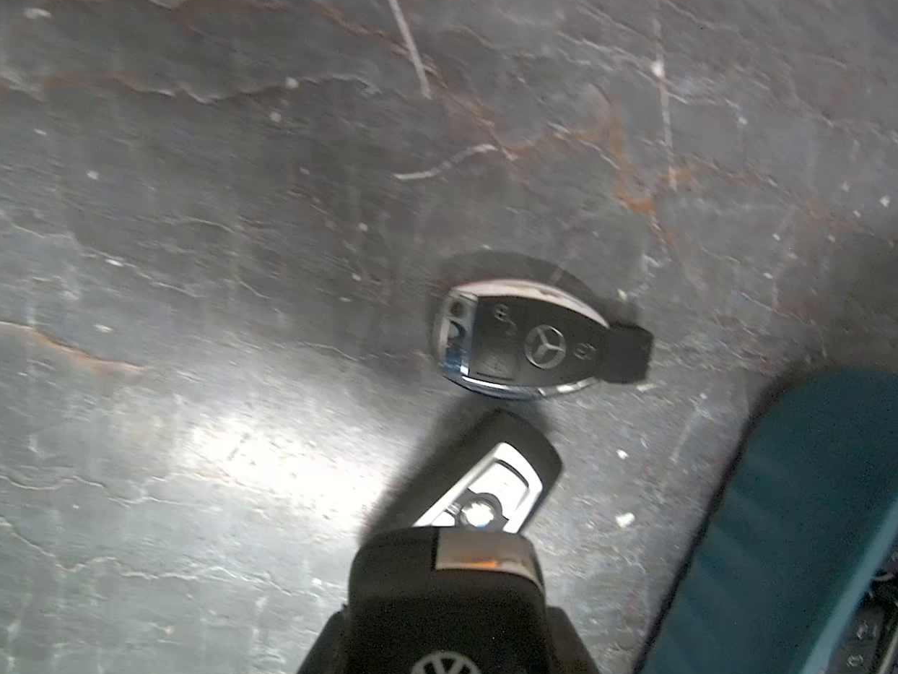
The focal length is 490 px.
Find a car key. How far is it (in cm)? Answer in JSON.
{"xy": [528, 342], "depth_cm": 15.5}
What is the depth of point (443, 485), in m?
0.161
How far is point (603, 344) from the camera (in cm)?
16.2
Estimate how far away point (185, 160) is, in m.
0.138
